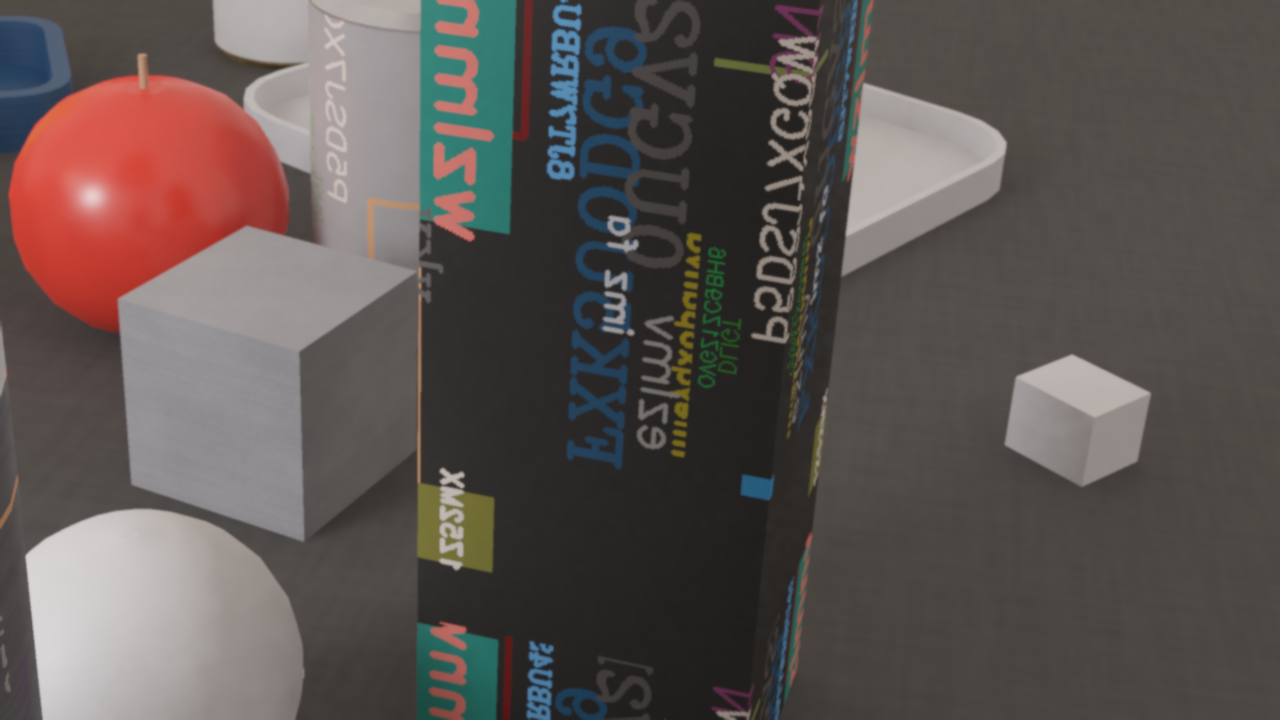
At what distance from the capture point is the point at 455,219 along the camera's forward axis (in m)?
0.369

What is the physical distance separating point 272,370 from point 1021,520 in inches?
8.22

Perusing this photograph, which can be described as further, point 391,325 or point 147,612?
point 391,325

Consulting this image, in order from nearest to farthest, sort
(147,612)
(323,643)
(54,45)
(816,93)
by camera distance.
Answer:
(816,93) < (147,612) < (323,643) < (54,45)

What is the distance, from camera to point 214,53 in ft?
2.788

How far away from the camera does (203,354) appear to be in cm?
50.1

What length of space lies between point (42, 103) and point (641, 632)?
432 mm

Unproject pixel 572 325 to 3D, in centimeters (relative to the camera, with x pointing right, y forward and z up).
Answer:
(-1.3, 37.2, 0.7)

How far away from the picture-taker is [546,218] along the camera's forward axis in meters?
0.364

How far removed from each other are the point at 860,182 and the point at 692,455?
39.0 centimetres

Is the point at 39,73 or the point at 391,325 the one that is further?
the point at 39,73

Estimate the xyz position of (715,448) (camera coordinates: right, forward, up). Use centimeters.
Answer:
(1.4, 37.5, -1.7)

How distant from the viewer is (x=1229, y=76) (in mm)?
901

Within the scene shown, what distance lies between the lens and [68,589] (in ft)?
1.243

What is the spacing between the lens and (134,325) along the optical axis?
1.666ft

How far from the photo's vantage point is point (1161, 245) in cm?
72.0

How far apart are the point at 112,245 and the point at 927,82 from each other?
1.390 feet
